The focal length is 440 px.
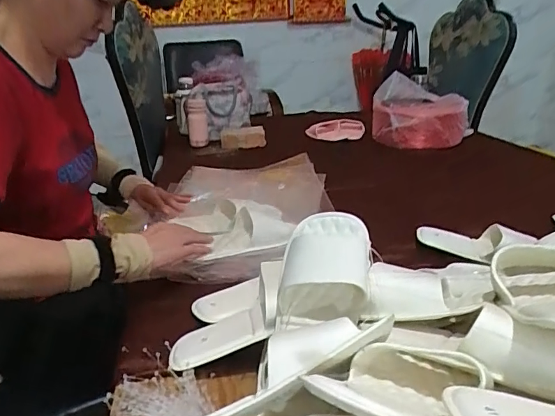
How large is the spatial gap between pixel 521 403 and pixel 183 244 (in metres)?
0.500

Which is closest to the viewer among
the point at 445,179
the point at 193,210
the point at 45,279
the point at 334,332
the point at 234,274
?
the point at 334,332

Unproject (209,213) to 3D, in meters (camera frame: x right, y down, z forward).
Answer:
(-0.143, 0.013, 0.928)

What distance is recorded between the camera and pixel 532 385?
0.390 meters

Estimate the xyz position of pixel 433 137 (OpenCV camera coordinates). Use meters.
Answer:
(0.523, -0.238, 1.524)

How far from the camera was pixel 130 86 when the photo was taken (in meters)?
1.562

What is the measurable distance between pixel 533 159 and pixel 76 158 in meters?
1.579

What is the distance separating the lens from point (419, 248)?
844mm

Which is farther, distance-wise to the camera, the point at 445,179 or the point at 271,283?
the point at 445,179

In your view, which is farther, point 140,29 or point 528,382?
point 140,29

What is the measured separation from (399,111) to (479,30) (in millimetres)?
1012

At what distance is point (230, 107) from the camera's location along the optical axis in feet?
5.335

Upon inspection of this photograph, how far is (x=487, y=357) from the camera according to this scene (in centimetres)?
40.3

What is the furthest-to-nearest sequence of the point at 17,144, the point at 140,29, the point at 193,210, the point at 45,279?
the point at 140,29, the point at 193,210, the point at 17,144, the point at 45,279

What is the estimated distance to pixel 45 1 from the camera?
0.619 meters

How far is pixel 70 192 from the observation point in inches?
27.01

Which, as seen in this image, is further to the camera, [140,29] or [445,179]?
[445,179]

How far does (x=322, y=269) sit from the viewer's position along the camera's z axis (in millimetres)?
533

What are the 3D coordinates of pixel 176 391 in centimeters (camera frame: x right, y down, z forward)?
(-11.2, 20.2, 48.5)

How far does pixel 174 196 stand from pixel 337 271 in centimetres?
49.6

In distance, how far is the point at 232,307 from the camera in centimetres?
62.3

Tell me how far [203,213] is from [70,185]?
30.2 centimetres

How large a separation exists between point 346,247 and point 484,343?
180mm
